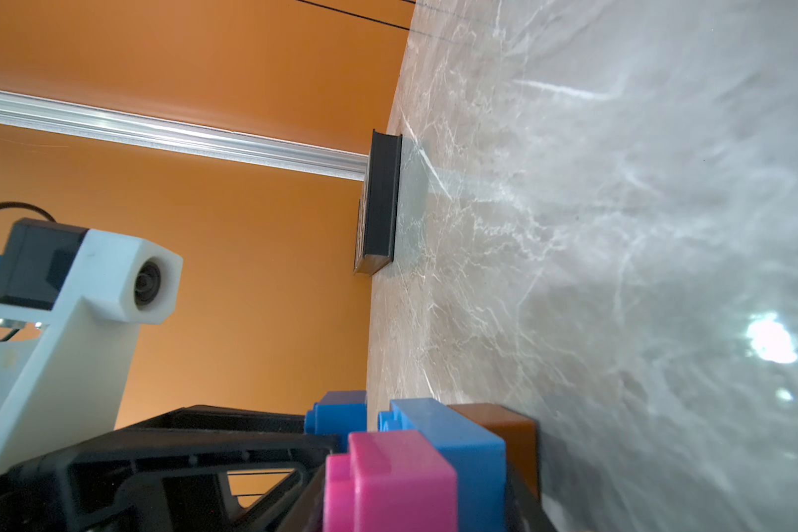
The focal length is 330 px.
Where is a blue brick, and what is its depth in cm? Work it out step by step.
Pixel: (337, 415)
Endpoints: (304, 421), (366, 421)
Apparent size = 366 - 304 = 62 px
Physical size ~ 2.6 cm
Depth = focal length * physical size / apparent size = 330 * 2.6 / 62 = 13.8 cm
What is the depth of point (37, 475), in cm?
9.4
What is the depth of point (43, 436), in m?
0.115
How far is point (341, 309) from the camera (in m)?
0.715
